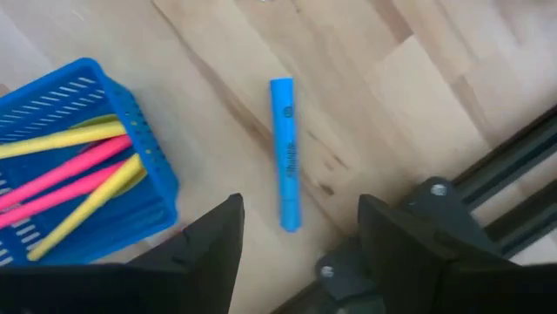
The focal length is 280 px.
- Which way do you shift the gripper sideways to widen the gap between it and the yellow marker @ (132, 167)?
= right
- What horizontal direction, left or right, takes the yellow marker @ (132, 167) to the blue marker @ (281, 84) in this picture?
= right
- If you start at the yellow marker @ (132, 167) and move toward the blue marker @ (281, 84) in the picture, do you go down or up?
= up
- Is it true that advancing the gripper 6 centimetres would make its fingertips undershoot the blue marker @ (281, 84)?
= yes
